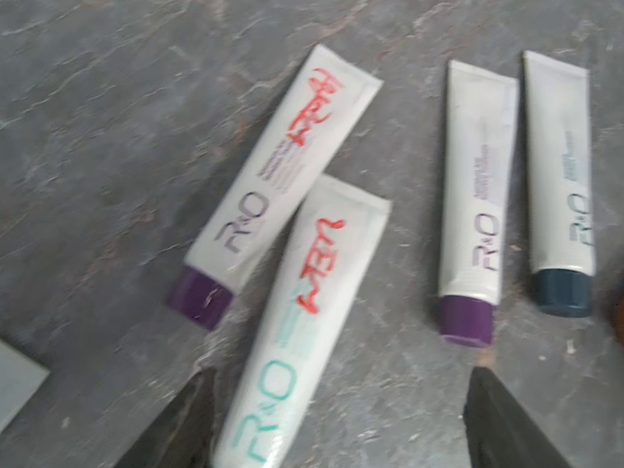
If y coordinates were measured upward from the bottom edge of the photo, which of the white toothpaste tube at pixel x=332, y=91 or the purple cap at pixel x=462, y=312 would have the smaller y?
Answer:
The purple cap
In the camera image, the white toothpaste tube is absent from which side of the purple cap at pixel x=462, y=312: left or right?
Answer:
Right
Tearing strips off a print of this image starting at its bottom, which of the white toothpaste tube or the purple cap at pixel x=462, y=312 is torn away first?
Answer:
The purple cap
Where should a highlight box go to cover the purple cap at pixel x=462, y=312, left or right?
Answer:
Right
